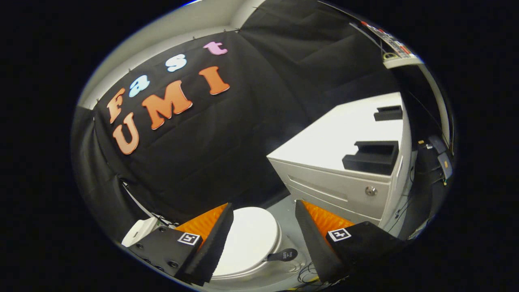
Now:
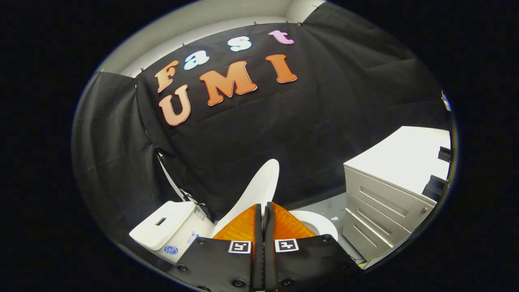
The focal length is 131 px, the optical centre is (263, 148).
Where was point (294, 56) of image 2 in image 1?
[227, 65]
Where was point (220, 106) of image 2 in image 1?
[162, 129]
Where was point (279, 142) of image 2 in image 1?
[223, 151]
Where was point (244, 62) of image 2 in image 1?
[179, 81]
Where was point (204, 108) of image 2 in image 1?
[149, 133]
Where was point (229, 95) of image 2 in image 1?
[169, 116]
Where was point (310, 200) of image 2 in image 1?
[273, 199]
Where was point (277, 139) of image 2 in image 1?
[219, 149]
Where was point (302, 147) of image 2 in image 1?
[245, 151]
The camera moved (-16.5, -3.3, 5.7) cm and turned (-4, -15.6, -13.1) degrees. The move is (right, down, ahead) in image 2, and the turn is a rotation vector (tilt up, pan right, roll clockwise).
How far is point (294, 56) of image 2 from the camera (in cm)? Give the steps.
Same point in image 1: (227, 65)
Lens distortion: too large to triangulate
Estimated depth ≈ 85.5 cm
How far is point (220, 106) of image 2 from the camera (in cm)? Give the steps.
Same point in image 1: (162, 129)
Lens distortion: too large to triangulate
Estimated depth ≈ 96.0 cm
